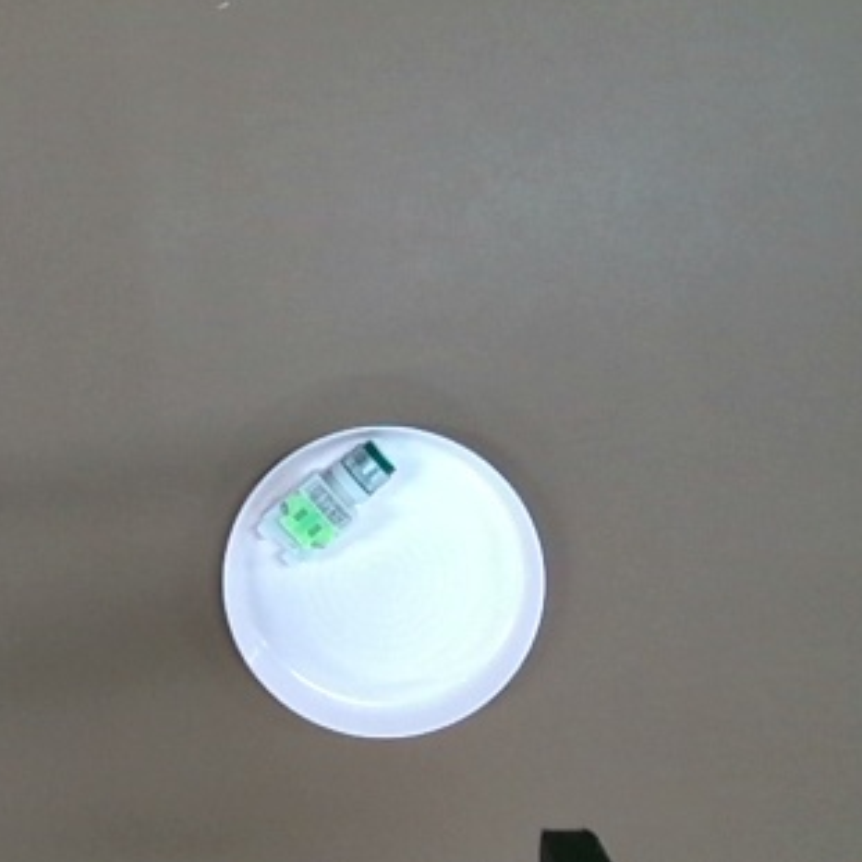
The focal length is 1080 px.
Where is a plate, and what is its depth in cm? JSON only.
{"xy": [417, 641], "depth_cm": 63.6}
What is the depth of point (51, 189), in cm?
61.7
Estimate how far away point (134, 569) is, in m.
0.65
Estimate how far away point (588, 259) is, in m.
0.60
